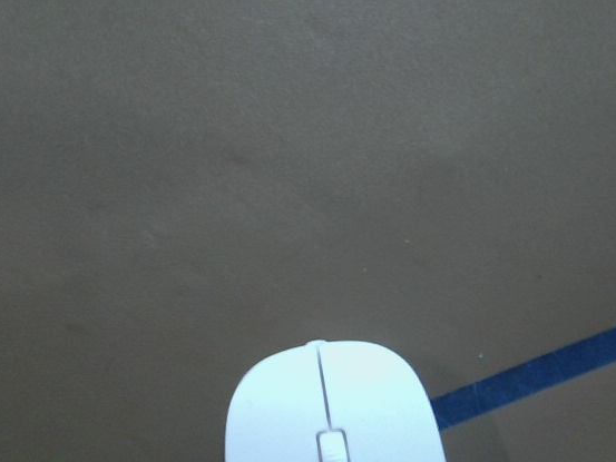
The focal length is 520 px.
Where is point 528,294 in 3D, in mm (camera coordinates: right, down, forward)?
(66, 19, 156)

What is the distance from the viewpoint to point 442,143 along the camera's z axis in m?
0.153

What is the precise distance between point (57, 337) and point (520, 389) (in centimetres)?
13.7

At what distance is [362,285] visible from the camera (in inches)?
6.02

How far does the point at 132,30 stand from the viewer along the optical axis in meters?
0.147

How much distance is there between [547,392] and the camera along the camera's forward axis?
0.156 meters

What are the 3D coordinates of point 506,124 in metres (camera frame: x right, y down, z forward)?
(0.058, -0.031, 0.154)

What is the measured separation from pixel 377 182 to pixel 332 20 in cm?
4.8

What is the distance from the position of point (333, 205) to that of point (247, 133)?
33 mm

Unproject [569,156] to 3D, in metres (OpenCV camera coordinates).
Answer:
(0.077, -0.022, 0.155)

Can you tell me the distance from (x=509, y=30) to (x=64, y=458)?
0.595ft

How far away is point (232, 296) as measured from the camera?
151 millimetres

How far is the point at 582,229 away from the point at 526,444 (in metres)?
0.066

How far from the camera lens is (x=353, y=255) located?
0.501 ft

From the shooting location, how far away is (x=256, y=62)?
0.150m

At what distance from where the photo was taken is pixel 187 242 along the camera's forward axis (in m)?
0.150

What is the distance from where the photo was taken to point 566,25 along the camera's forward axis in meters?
0.154

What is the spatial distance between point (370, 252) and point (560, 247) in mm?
57
